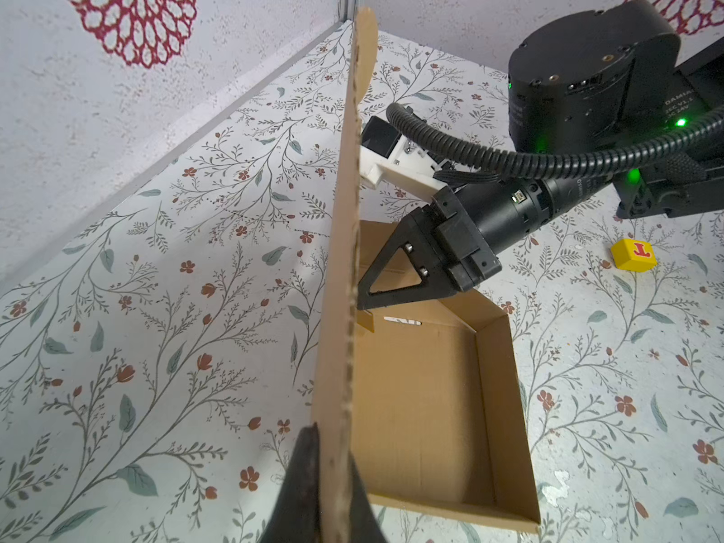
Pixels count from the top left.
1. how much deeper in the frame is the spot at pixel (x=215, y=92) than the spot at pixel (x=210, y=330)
6.7 inches
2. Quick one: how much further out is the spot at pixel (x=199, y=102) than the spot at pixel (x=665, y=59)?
10.8 inches
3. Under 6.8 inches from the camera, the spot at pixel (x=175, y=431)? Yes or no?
no
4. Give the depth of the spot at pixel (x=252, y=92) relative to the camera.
19.7 inches
